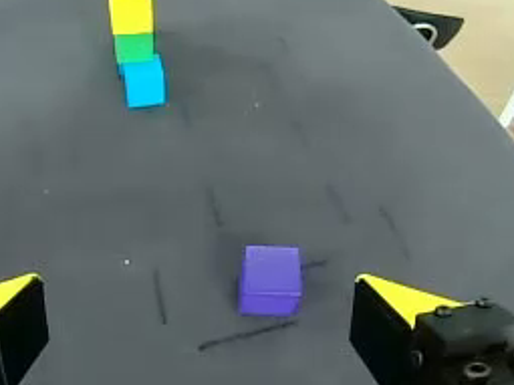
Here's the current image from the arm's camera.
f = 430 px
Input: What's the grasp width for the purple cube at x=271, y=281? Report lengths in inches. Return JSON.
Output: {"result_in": 1.3}
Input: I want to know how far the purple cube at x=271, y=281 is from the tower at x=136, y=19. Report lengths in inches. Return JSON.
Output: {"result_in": 8.2}
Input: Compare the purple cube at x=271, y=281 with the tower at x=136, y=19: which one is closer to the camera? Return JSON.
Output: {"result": "purple cube"}
